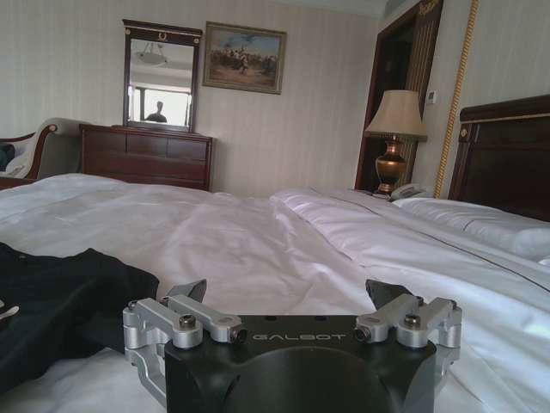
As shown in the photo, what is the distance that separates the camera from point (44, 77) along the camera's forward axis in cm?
323.3

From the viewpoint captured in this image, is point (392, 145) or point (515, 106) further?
point (392, 145)

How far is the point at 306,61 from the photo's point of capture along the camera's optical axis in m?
3.435

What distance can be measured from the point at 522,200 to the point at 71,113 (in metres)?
3.717

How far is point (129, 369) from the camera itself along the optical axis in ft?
1.157

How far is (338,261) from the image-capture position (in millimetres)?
773

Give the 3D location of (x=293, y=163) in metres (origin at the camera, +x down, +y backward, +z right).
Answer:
(-0.495, -3.627, 0.236)

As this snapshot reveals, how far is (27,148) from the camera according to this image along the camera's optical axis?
116.97 inches

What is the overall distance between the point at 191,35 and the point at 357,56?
1.680 m

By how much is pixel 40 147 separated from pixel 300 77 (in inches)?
96.22

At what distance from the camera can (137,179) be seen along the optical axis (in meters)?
3.050

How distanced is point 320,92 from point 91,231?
314.7cm

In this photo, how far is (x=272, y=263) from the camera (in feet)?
2.350

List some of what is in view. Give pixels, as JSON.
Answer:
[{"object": "shirt", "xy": [60, 301]}]

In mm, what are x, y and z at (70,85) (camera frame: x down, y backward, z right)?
(-1211, -3270, -1966)

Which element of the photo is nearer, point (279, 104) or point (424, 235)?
point (424, 235)

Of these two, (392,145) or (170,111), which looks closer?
(392,145)

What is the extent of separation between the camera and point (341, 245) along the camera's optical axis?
851 millimetres
